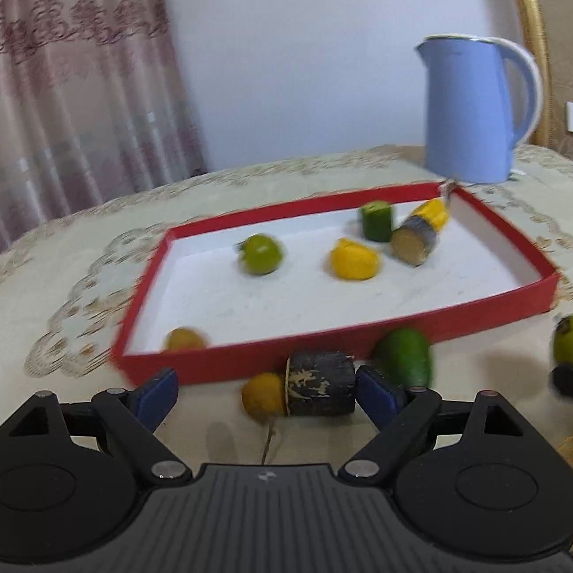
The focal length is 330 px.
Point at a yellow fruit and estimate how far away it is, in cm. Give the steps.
Position in the image: (353, 261)
Edges: (330, 252), (377, 272)
Apparent size = √((377 − 330)² + (272 − 252)²) = 51 px
Actual size ≈ 4.1 cm
Depth = focal length × actual size ÷ apparent size = 330 × 4.1 ÷ 51 = 26.5 cm
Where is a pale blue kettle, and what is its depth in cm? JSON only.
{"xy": [473, 136], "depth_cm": 37.1}
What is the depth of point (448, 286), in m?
0.232
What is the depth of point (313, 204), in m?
0.329
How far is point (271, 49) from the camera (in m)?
0.971
